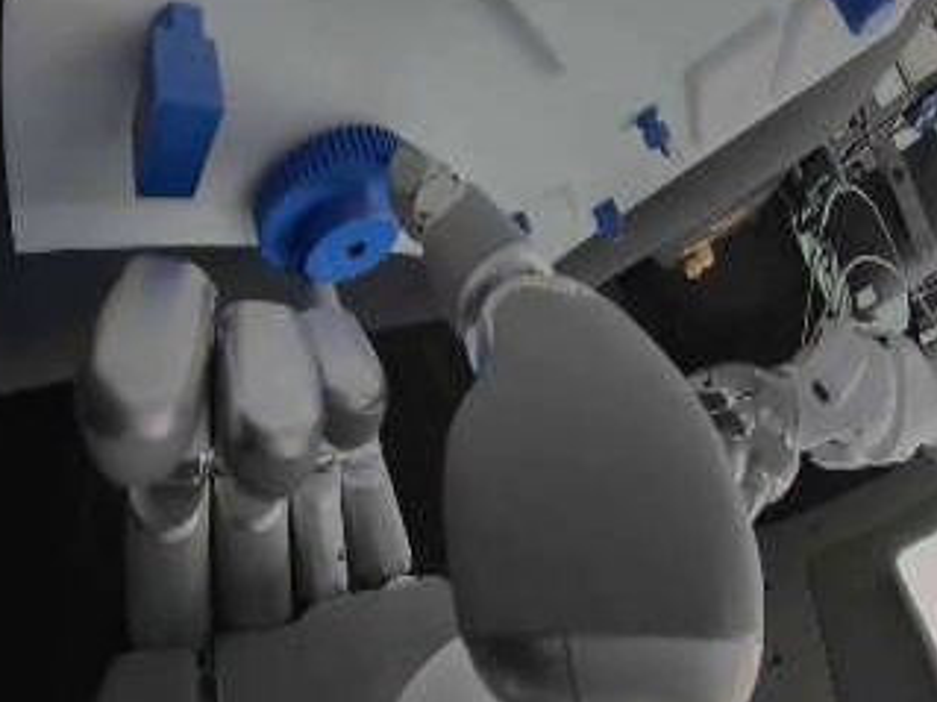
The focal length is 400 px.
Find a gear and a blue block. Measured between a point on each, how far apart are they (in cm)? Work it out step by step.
Gear: pixel (330, 207), depth ≈ 11.5 cm
Blue block: pixel (177, 98), depth ≈ 5.1 cm
Difference in the image plane ≈ 1.2 cm
Depth difference = 11.5 - 5.1 = 6.4 cm
Distance = √(difference in the image plane² + depth difference²) = √(1.2² + 6.4²) = 6.5 cm
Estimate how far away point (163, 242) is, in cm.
11.6
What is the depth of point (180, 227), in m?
0.115
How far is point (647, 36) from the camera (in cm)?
11.2
